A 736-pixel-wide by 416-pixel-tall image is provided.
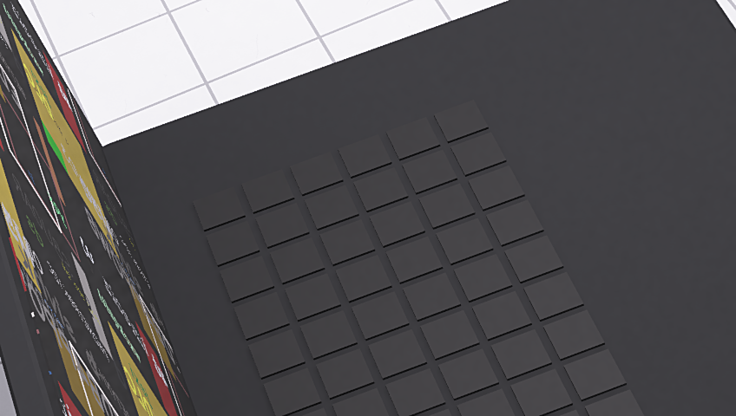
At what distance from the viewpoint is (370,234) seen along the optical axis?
0.830 meters

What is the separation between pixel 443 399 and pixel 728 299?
0.102m

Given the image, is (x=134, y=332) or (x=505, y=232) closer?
(x=134, y=332)

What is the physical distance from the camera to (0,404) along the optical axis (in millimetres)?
822

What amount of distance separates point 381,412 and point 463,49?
0.175 meters

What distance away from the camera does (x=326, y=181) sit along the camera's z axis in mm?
850

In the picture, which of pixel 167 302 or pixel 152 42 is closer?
pixel 167 302

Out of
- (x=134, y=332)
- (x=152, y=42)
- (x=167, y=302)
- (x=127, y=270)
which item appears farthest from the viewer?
(x=152, y=42)

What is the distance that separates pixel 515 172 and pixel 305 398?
120 millimetres

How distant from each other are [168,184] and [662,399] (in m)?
0.214

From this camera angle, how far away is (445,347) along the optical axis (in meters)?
0.787

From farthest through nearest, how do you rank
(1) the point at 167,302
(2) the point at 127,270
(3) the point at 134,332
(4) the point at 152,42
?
(4) the point at 152,42 → (1) the point at 167,302 → (2) the point at 127,270 → (3) the point at 134,332

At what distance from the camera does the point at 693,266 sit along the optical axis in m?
0.793

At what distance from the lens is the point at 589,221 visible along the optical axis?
81.5 cm

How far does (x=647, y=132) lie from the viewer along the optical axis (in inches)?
33.05

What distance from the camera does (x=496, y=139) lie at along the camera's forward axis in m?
0.850

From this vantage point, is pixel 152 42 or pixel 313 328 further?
pixel 152 42

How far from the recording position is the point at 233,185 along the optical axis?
85.9cm

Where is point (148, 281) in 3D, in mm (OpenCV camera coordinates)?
(-78, 26, 831)

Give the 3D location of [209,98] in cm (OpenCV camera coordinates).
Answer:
(-6.2, -4.3, 91.1)

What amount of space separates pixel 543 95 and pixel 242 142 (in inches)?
4.49

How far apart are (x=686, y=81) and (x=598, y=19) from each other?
0.049 meters

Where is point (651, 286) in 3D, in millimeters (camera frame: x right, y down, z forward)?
(96, 27, 790)
